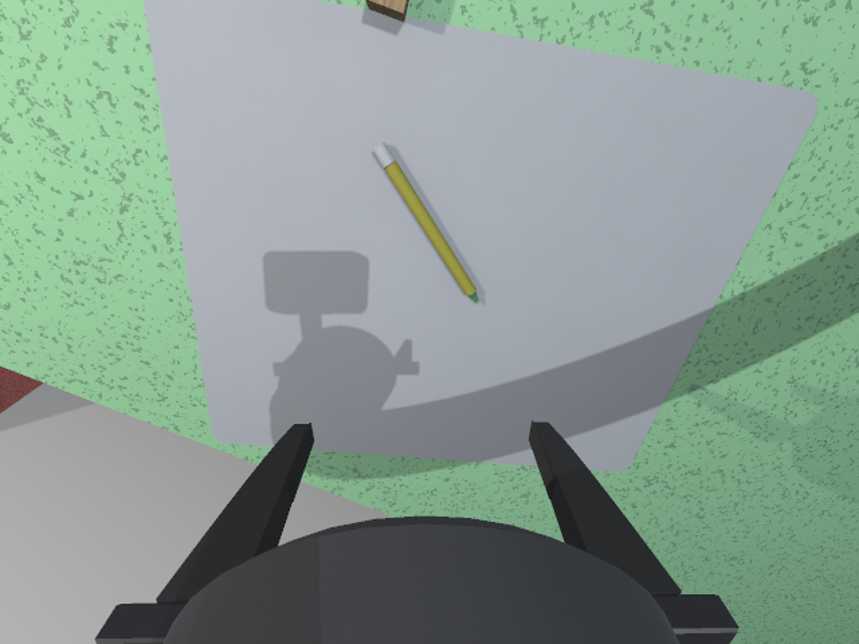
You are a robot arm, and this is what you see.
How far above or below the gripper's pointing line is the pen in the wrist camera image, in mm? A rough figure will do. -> 24 millimetres up.
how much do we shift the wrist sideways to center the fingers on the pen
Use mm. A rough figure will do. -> 2 millimetres to the right.
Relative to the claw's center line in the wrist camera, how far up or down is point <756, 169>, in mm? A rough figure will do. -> 55 millimetres up.
